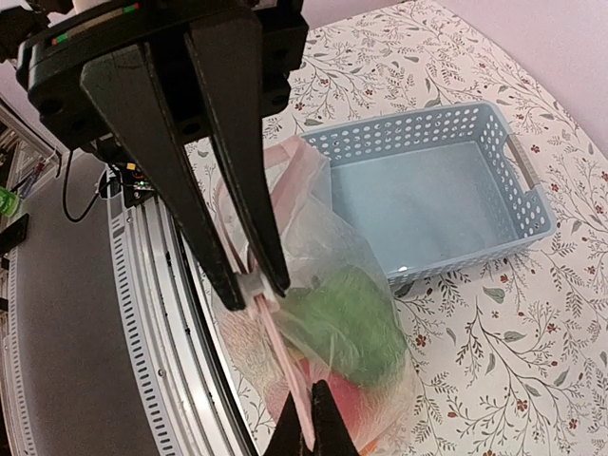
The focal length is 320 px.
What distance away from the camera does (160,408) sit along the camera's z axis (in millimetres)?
378

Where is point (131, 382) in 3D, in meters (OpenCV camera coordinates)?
(-0.261, 0.234, 0.400)

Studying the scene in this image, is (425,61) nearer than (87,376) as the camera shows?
No

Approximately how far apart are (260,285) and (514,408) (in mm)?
393

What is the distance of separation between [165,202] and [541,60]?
2.266 feet

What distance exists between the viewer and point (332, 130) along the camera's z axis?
0.408 metres

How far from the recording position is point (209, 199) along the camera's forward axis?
1.652 feet

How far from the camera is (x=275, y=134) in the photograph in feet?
1.748

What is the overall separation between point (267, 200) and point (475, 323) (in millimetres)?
366

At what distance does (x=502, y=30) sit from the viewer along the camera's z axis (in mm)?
505

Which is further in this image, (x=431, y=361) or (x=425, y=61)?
(x=425, y=61)

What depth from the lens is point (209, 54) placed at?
0.241 feet

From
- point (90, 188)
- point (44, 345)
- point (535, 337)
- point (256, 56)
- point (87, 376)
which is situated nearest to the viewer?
point (256, 56)

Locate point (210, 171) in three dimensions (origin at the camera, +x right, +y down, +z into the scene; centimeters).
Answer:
(-16.1, -9.3, 52.8)

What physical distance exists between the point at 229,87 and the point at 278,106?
0.209ft

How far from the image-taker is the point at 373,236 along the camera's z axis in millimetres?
419

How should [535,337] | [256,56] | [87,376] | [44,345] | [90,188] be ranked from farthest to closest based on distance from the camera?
1. [90,188]
2. [44,345]
3. [87,376]
4. [535,337]
5. [256,56]

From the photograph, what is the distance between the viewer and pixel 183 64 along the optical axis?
0.087 meters

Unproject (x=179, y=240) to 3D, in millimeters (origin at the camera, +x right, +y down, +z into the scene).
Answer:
(-199, 23, 486)

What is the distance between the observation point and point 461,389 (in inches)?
12.69

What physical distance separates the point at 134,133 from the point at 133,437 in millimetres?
493

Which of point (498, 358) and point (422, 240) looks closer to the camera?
point (498, 358)

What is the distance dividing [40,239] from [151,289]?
1.273 feet
